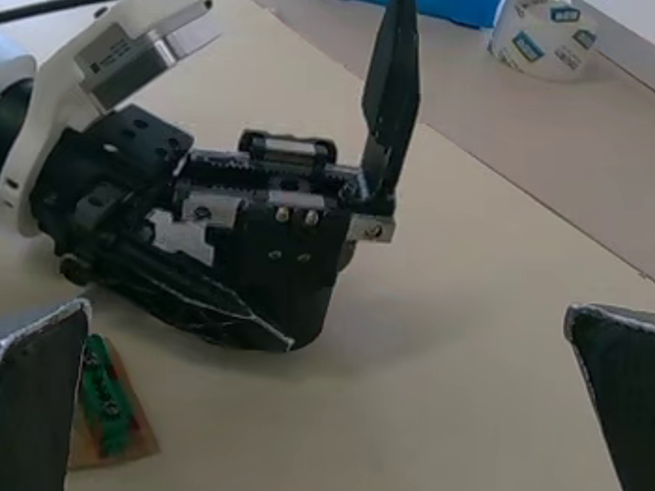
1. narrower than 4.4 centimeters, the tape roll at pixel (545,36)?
no
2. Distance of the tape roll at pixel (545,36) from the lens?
~59.1 centimeters
